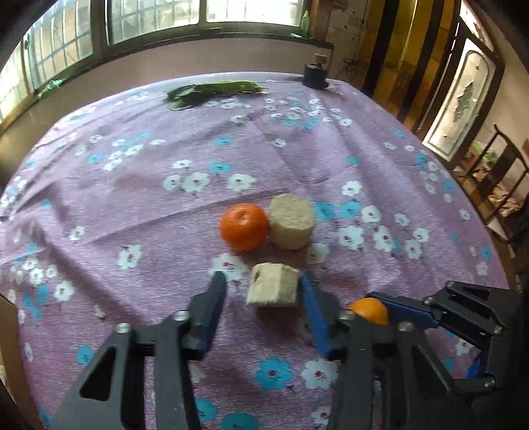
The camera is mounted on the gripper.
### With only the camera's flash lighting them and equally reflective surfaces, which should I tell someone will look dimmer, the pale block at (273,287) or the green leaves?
The green leaves.

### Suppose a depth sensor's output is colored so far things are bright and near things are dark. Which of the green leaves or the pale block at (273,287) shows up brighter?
The green leaves.

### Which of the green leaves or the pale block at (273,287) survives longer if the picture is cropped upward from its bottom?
The green leaves.

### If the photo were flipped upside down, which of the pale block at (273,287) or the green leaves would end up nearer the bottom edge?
The green leaves.

